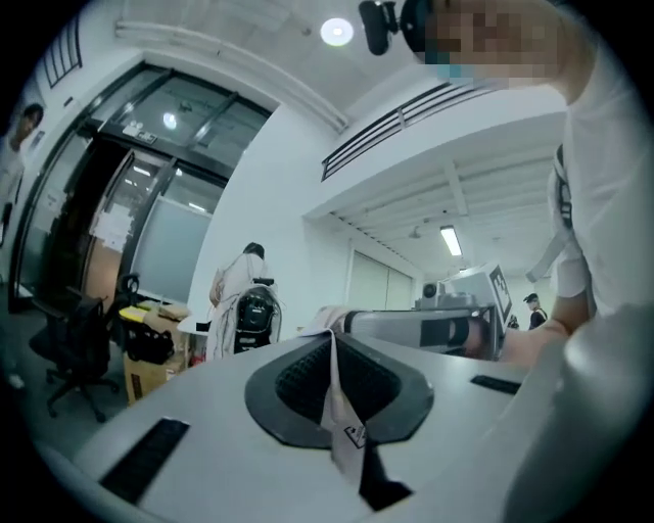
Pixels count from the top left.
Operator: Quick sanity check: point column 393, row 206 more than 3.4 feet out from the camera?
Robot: Yes.
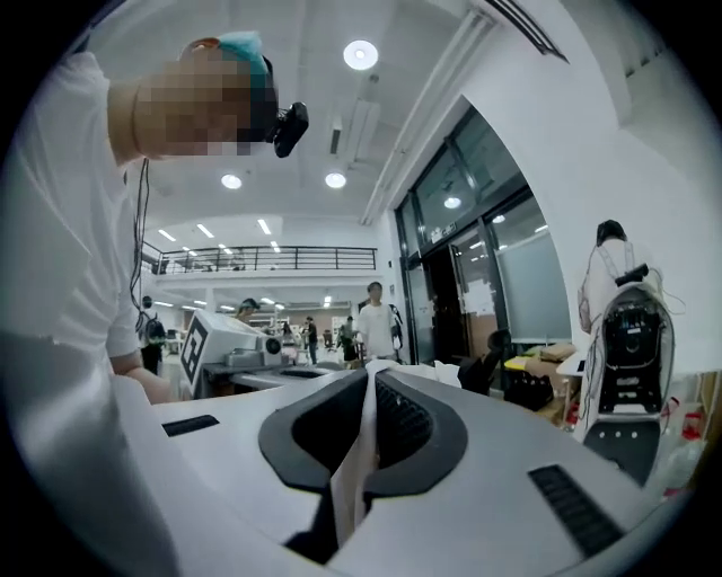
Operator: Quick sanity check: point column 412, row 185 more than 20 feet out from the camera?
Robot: No.
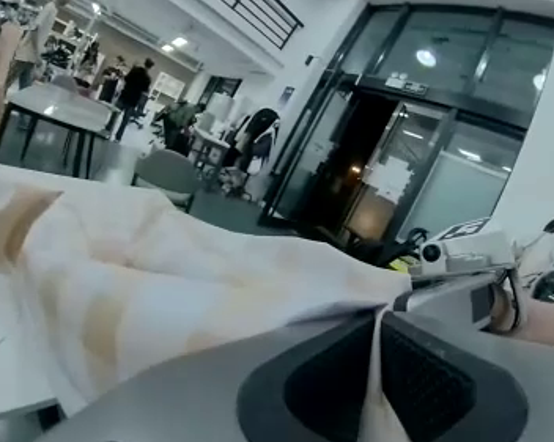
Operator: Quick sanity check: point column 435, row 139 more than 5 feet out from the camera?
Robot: Yes.
